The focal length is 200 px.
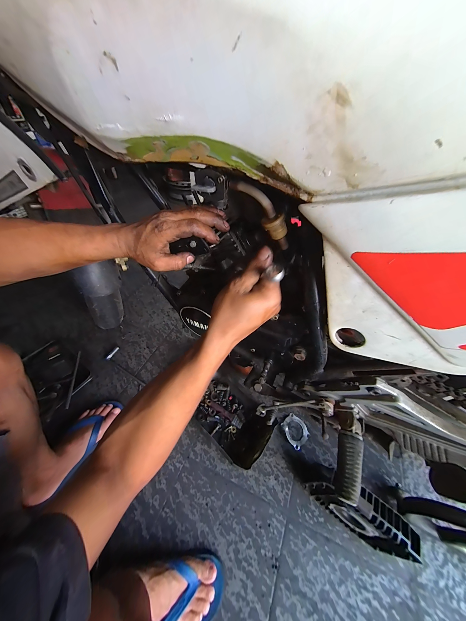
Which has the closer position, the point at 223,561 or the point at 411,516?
the point at 223,561

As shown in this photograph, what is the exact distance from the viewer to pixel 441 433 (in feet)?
0.867

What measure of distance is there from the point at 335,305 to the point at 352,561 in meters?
0.668

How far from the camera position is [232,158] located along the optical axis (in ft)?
0.581

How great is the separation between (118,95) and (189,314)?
0.955 feet

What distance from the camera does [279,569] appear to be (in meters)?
0.443

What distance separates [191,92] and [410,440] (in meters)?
0.498

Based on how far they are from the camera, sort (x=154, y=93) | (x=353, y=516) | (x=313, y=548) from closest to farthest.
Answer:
(x=154, y=93), (x=353, y=516), (x=313, y=548)

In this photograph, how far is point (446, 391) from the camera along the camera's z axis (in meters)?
0.295

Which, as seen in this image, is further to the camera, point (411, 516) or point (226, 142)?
point (411, 516)

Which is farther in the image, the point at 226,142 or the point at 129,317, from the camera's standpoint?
the point at 129,317

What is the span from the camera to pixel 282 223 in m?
0.225

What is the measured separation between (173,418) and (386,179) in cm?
31.2

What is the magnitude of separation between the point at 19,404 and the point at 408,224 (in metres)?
0.598

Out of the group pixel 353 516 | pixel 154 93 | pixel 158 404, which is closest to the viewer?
pixel 154 93

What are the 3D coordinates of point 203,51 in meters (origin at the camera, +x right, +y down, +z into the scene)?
(-0.020, -0.170, 0.128)

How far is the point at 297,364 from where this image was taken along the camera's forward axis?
0.370m

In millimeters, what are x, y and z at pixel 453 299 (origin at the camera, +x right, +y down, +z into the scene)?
(176, -9, 156)

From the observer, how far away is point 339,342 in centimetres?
25.3

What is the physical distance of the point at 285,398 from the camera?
41.0 centimetres

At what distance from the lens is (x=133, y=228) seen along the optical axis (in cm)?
28.7

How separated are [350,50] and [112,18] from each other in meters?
0.152

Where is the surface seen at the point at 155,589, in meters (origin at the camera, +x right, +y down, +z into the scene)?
(-0.150, 0.538, 0.377)
